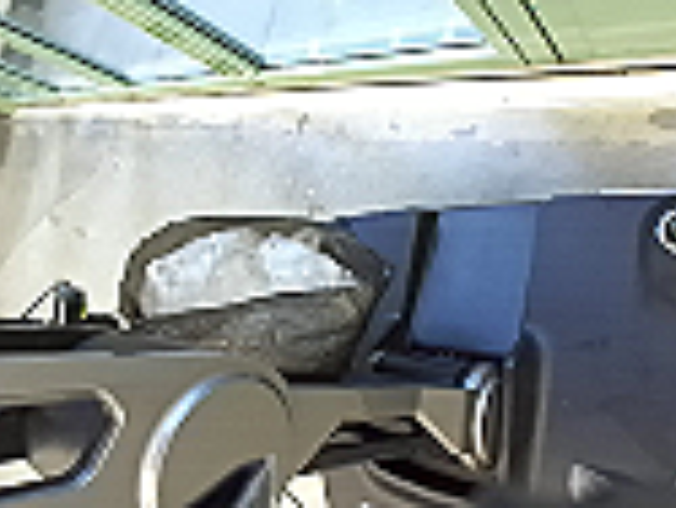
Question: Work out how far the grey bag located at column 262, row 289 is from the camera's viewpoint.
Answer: I'd say 53 cm.

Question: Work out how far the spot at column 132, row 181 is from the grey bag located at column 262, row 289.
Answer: That's roughly 170 cm.

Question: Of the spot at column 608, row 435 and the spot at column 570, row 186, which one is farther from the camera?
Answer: That's the spot at column 570, row 186.

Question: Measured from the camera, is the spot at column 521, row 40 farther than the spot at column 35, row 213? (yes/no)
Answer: no

